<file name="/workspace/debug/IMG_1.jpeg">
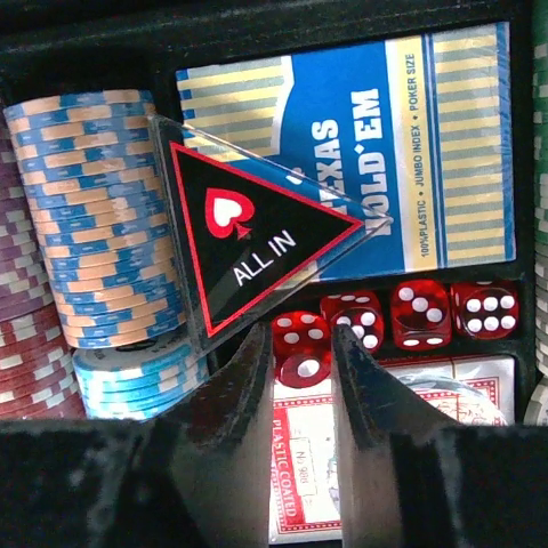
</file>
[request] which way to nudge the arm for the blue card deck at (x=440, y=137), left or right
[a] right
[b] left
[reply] a
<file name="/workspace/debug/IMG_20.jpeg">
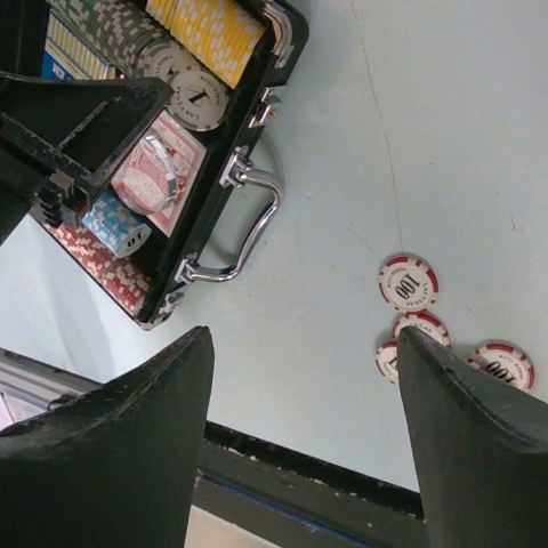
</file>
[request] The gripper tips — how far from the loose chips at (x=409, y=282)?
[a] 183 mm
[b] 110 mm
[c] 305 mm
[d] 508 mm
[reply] a
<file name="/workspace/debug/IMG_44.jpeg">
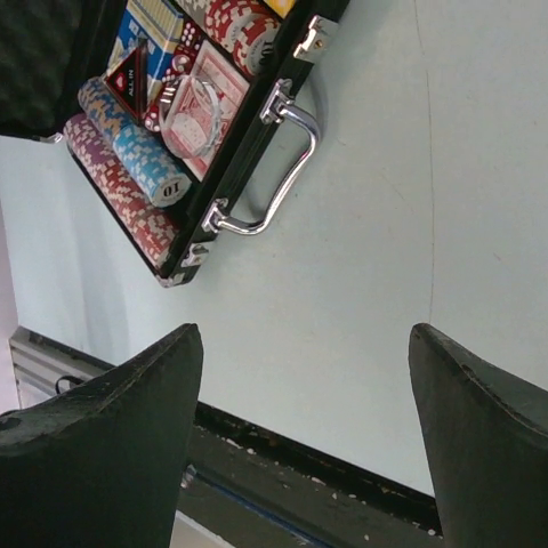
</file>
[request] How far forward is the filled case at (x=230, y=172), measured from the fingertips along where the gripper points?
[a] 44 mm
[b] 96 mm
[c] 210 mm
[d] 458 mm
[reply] c
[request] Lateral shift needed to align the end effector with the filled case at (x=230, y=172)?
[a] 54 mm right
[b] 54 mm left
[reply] b
